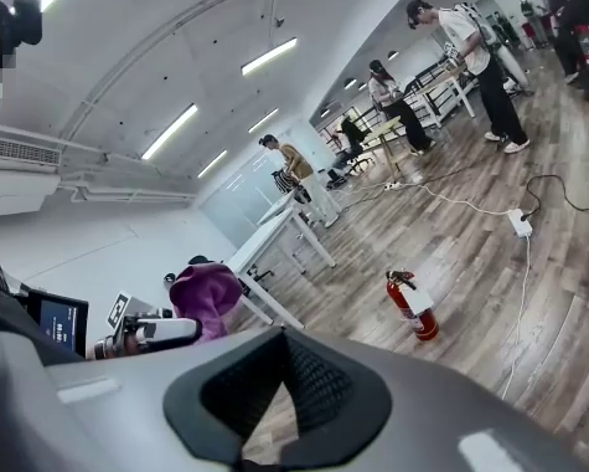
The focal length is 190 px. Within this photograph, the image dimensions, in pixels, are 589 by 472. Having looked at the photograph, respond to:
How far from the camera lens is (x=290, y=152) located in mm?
2583

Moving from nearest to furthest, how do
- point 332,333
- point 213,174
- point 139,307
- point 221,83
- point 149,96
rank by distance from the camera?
point 139,307, point 332,333, point 149,96, point 221,83, point 213,174

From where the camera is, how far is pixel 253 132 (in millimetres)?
5261

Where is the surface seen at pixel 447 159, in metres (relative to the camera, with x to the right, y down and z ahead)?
(1.803, -0.901, 1.783)

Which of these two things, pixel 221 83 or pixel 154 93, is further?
pixel 221 83

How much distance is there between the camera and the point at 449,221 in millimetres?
1193

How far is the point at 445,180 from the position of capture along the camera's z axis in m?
1.551

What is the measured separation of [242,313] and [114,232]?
2.514 metres

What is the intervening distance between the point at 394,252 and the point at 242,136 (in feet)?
18.133

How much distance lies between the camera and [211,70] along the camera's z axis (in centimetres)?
271.8

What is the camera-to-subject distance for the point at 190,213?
564.7 cm

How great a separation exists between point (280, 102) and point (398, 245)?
5804 mm

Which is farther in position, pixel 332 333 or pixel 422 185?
pixel 422 185

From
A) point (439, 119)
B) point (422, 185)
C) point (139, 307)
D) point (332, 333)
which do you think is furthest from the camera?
point (439, 119)

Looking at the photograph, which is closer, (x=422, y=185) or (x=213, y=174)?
(x=422, y=185)

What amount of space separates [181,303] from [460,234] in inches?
60.05

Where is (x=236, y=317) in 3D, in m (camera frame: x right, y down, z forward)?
(-0.827, 1.163, 2.468)

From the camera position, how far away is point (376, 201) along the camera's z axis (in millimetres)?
2337

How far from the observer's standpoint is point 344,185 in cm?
406.2

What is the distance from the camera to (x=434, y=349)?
0.684 meters

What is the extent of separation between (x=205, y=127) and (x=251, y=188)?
86.85 inches

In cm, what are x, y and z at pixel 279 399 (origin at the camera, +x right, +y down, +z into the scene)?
(-9.1, 110.3, 102.0)

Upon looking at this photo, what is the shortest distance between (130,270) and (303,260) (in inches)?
101.76
